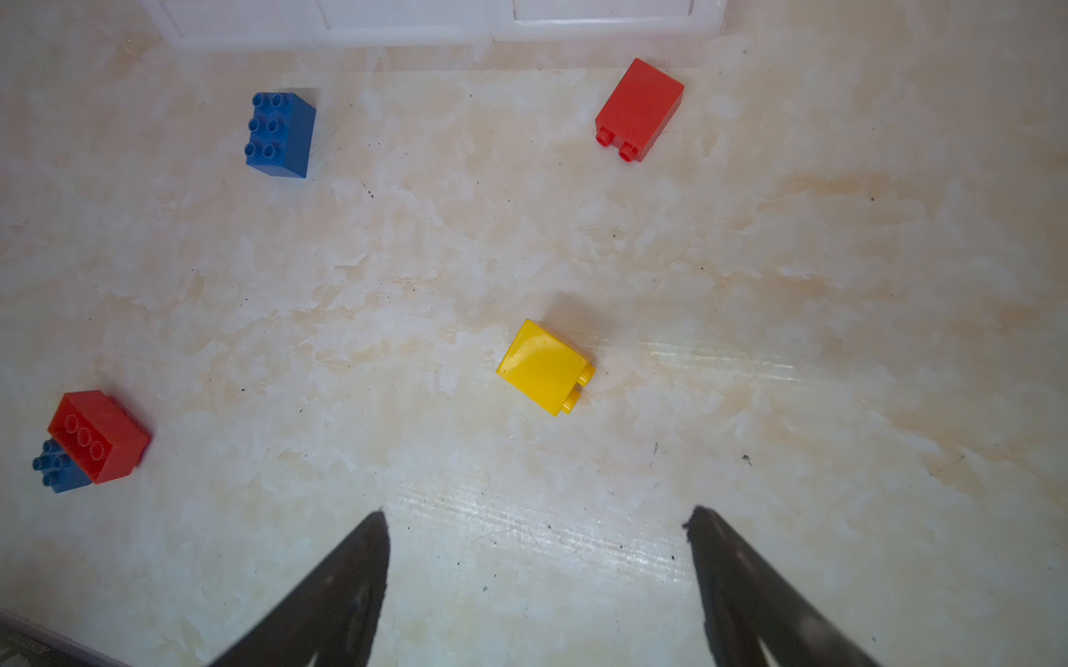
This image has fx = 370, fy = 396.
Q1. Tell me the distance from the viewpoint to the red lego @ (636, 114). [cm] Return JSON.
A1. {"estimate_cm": 20.4}

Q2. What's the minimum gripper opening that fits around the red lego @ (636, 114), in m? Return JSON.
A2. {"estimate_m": 0.034}

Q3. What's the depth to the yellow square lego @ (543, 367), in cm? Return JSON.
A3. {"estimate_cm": 19.1}

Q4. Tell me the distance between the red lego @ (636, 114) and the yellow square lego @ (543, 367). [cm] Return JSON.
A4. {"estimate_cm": 13.8}

